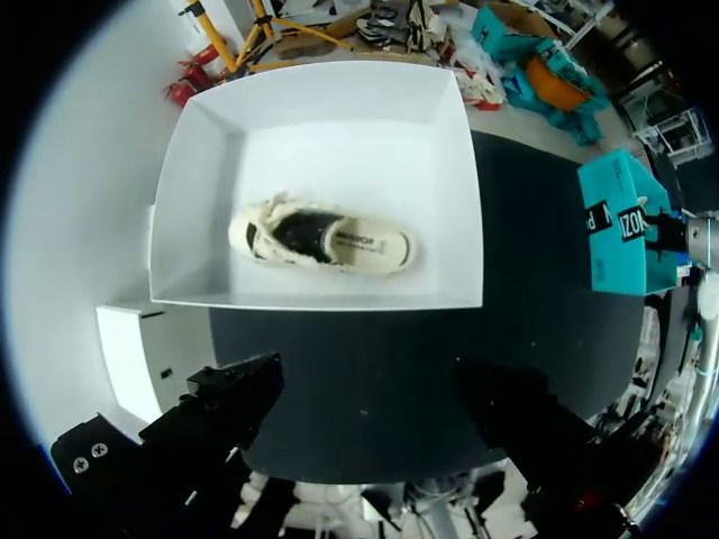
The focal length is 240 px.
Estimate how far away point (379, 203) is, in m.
0.340
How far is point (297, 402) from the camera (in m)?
0.345
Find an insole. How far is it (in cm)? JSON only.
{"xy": [365, 244], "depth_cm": 31.3}
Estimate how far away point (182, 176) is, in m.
0.242
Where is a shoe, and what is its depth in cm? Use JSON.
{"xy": [275, 230], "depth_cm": 27.7}
